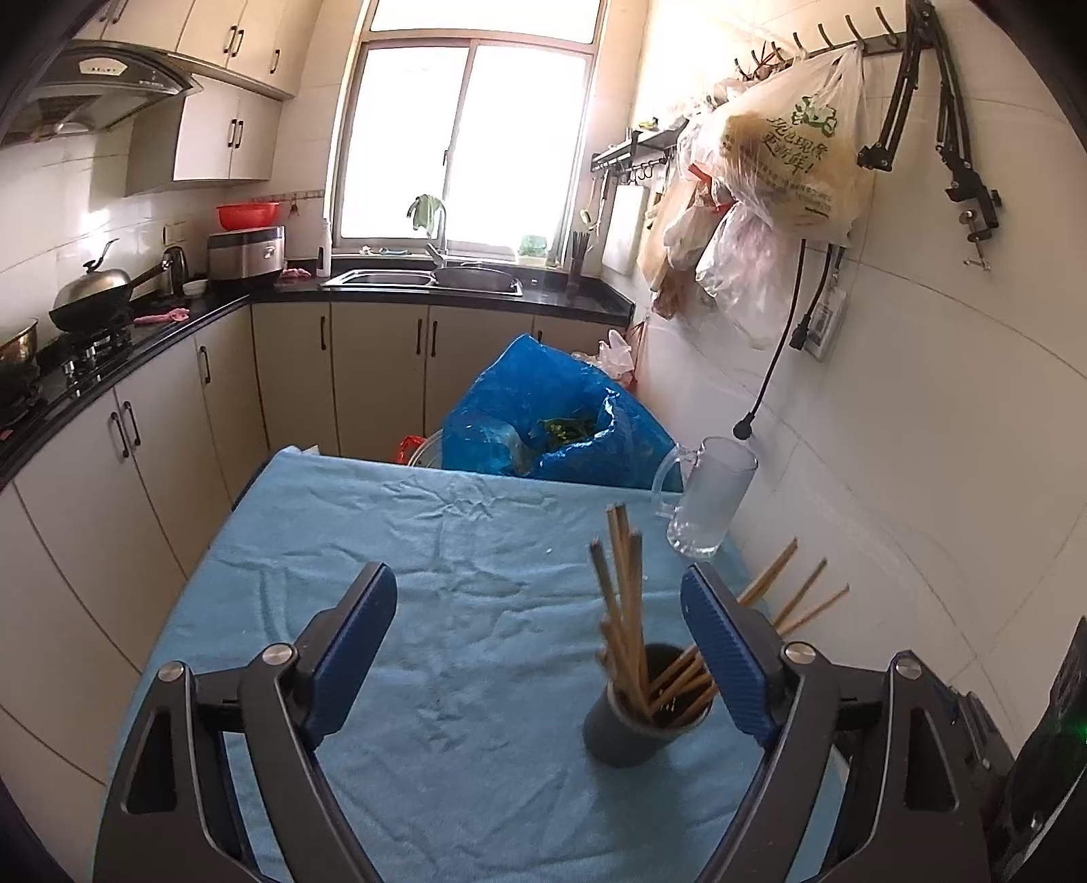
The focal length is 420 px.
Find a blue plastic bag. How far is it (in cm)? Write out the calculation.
Position in the image: (492, 433)
Endpoints: (462, 399), (656, 420)
Size in the image = √((656 - 462)² + (420 - 399)²) = 195 px
Real size ≈ 39.2 cm
Depth = focal length × real size / size in the image = 420 × 39.2 / 195 = 84.4 cm
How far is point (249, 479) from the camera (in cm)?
142.2
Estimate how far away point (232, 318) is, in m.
1.122
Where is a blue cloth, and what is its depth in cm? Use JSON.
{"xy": [458, 767], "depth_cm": 26.5}
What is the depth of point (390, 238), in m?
1.743
